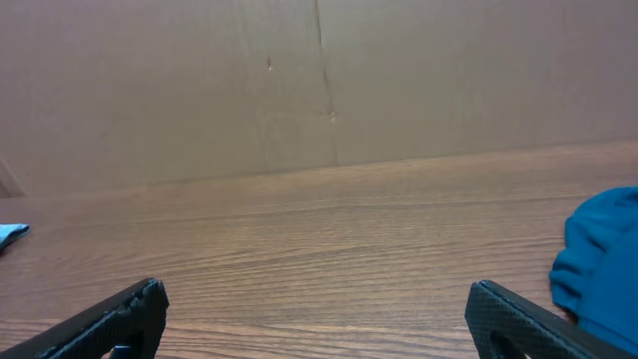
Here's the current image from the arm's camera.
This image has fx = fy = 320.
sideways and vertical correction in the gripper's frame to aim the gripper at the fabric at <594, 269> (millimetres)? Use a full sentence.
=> Aligning the claw with the fabric at <594, 269> in the end effector's frame takes 254 mm to the right and 127 mm down.
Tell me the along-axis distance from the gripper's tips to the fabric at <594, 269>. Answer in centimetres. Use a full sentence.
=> To be level with the fabric at <594, 269>, the gripper must still advance 16 cm.
